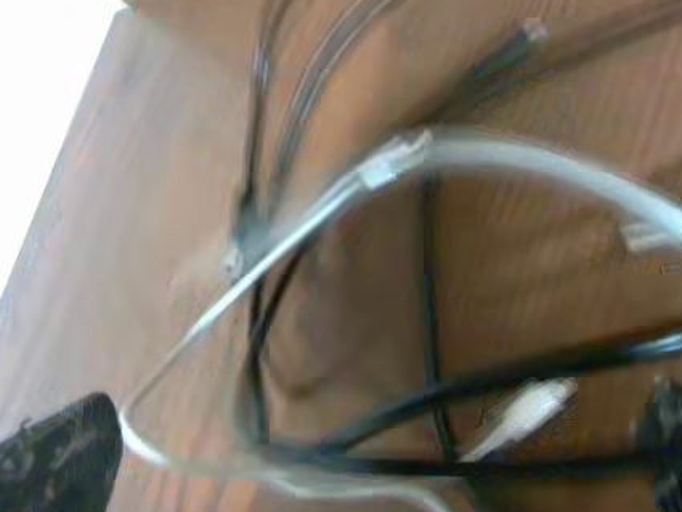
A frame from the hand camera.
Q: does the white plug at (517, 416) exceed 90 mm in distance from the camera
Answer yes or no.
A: Yes.
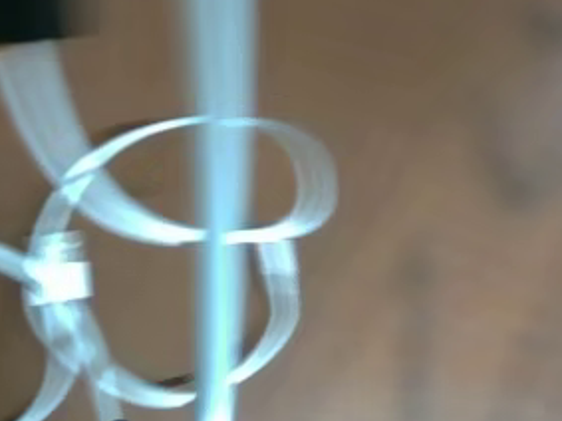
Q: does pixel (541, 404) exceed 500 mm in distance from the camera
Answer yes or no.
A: No.
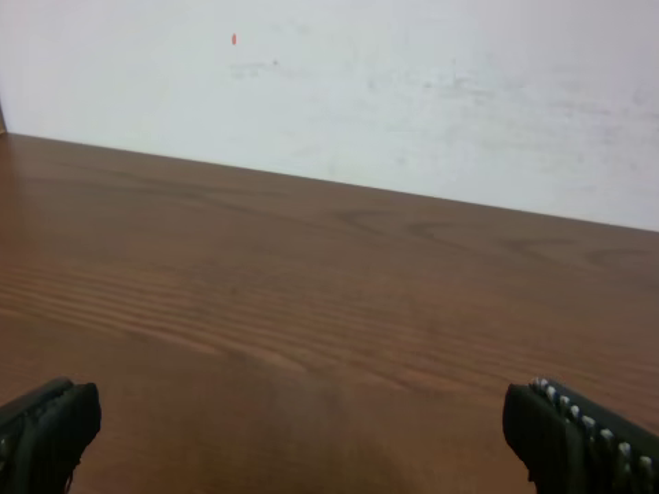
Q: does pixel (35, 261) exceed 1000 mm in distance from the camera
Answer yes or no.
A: No.
